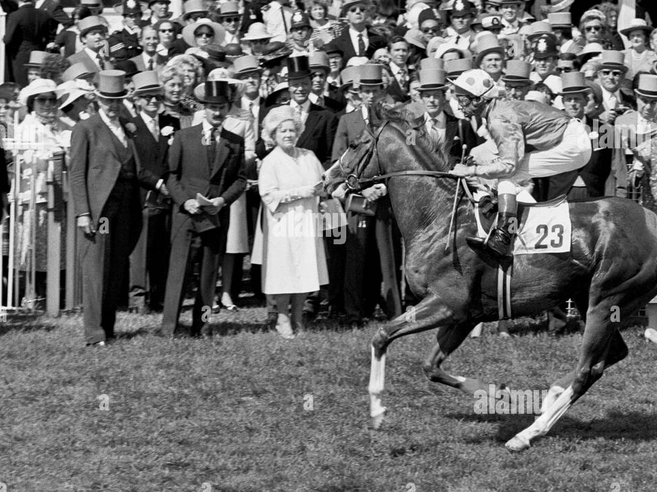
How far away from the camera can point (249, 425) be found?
32.4ft

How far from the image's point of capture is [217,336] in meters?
12.2

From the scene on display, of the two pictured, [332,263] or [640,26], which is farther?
[640,26]

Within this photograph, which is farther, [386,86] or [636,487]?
[386,86]

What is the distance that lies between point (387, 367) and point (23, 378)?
274 cm

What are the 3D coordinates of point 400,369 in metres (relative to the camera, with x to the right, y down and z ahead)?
(0.55, 0.95, 11.27)

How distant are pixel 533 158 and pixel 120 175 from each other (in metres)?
3.73

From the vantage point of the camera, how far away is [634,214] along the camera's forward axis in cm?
997

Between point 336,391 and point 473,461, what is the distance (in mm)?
1587

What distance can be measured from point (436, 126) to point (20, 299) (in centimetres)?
402

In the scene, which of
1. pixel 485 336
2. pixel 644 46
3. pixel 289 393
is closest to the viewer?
pixel 289 393

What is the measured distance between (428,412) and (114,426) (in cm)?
219

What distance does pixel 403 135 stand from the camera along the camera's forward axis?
10092mm

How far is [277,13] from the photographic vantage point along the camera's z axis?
1789cm

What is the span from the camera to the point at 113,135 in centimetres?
1216

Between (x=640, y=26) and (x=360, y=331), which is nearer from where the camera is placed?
(x=360, y=331)

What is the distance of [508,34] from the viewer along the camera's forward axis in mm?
16766

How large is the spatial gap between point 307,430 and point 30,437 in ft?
5.95

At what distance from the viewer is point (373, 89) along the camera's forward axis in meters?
13.3

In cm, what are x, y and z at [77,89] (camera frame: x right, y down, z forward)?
(-232, -145, 1364)

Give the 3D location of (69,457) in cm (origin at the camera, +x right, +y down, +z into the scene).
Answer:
(-162, 132, 917)

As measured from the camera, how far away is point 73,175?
39.5 ft

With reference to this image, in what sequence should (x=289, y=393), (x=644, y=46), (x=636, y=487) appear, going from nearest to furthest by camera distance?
(x=636, y=487), (x=289, y=393), (x=644, y=46)
